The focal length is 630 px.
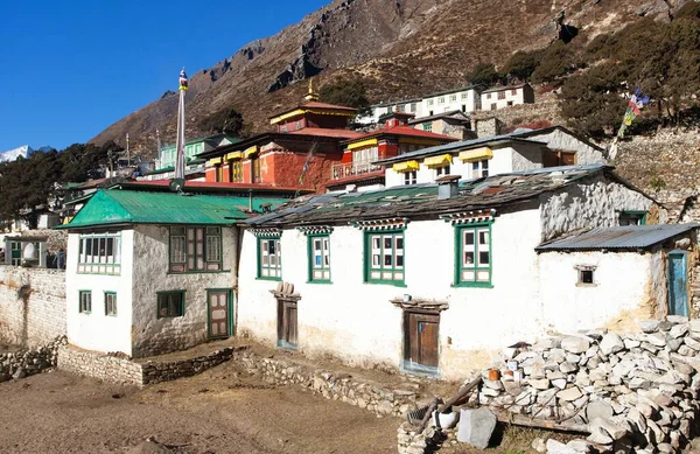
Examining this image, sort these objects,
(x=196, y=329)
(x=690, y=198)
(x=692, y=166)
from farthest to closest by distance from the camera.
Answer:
(x=692, y=166), (x=690, y=198), (x=196, y=329)

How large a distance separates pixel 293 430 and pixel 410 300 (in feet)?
15.3

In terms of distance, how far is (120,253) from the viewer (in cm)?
2231

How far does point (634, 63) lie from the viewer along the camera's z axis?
49844mm

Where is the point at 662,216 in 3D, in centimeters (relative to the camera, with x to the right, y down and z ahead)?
(952, -32, 1920)

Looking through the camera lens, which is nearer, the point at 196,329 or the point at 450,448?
the point at 450,448

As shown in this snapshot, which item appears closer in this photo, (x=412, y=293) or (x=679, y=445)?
(x=679, y=445)

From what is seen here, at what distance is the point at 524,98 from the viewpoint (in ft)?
254

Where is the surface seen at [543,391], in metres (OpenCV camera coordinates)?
(3.73, 3.18, 12.16)

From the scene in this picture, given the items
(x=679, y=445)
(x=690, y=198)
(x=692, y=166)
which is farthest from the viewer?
(x=692, y=166)

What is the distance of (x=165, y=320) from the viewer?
73.7 ft

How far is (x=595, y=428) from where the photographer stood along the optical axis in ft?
35.9

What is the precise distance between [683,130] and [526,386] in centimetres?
3960

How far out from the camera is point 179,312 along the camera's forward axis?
22.9 meters

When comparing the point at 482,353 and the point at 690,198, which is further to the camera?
the point at 690,198

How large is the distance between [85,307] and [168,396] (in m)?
7.11

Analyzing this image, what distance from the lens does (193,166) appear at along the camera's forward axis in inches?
2554

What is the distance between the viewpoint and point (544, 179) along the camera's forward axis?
16.7 metres

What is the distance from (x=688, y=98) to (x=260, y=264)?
126 feet

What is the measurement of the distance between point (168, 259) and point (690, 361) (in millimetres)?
16866

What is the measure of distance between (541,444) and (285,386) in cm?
968

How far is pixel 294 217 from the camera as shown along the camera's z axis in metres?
21.3

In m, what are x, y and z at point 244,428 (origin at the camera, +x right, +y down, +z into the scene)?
(-2.66, 5.09, 15.89)
